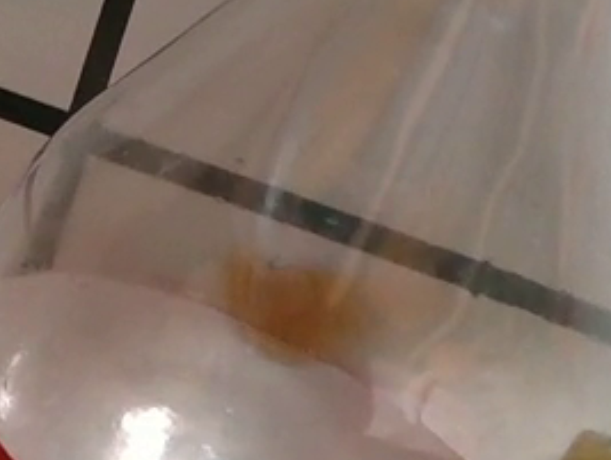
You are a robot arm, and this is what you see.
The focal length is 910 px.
which is deeper point (218, 273) or point (140, 58)
Answer:
It would be point (140, 58).
which one closer to camera, point (191, 440) or point (609, 177)?
Answer:
Should be point (191, 440).
Depth reading at point (3, 140)?
Answer:
0.116 m or so.
Give an estimate of the distance between point (609, 177) and point (191, 440).
Answer:
About 0.065 m apart.
Could you estimate how far point (65, 110) is from the camera?
Answer:
Roughly 0.115 m from the viewpoint.
Looking at this photo, what's the depth of point (362, 415)?
Answer:
I'd estimate 0.071 m.
